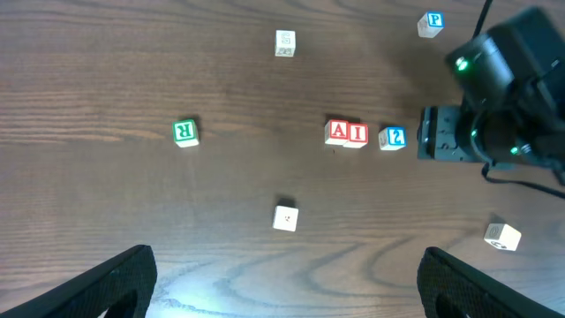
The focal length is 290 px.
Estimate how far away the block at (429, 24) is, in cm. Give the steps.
True size ≈ 4.2 cm
Edge pixels: (418, 24), (443, 24)
Size in pixels = 443 - 418 = 25 px
Depth = focal length × true size / size in pixels = 290 × 4.2 / 25 = 48.7 cm
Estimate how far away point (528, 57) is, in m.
0.204
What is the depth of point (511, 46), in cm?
20.7
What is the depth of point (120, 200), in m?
0.402
